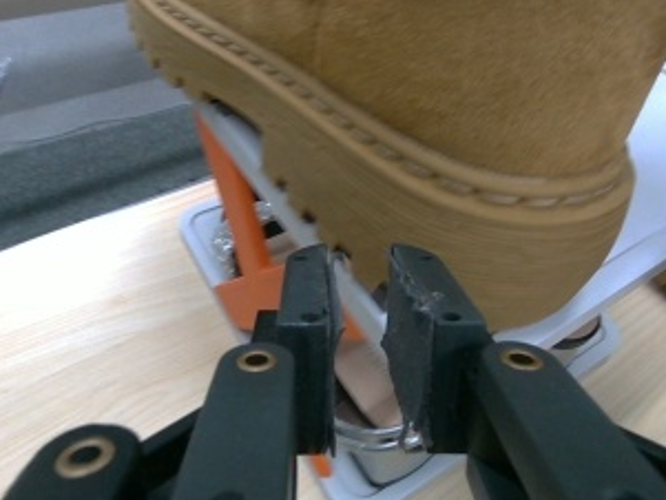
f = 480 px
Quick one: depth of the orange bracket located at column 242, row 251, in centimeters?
23.7

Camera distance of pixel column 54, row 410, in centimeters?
27.9

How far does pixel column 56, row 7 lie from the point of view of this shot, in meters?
1.243

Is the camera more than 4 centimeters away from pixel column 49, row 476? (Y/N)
Y.

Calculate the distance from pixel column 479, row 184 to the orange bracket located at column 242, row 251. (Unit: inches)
5.5

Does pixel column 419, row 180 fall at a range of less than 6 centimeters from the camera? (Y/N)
N.

